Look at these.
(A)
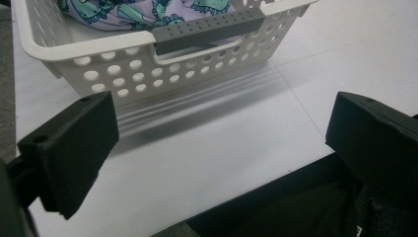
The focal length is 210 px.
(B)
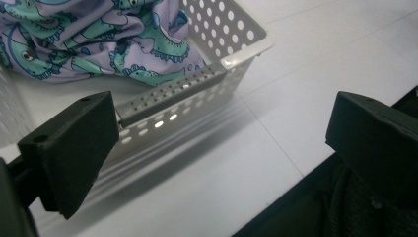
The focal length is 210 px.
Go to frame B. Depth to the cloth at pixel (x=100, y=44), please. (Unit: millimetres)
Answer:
Maybe 194 millimeters.
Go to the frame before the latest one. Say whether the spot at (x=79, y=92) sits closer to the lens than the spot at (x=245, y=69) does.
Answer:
yes
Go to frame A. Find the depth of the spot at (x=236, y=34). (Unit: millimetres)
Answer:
The depth is 150 millimeters.
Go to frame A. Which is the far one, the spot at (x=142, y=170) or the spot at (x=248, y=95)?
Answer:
The spot at (x=248, y=95) is the farther one.
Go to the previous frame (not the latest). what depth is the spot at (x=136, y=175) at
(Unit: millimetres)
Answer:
Somewhere near 169 millimeters.
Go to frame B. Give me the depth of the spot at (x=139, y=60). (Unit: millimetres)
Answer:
The depth is 194 millimeters.
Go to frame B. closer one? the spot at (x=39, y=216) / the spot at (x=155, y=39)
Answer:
The closer one is the spot at (x=39, y=216).
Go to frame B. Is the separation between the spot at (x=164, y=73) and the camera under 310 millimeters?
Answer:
yes
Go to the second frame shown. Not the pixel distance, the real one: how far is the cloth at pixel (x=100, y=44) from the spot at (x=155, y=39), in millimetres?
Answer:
50 millimeters
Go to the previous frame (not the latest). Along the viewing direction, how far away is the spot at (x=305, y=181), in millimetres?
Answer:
Its depth is about 188 millimeters.
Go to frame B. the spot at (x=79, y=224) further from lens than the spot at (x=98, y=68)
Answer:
no
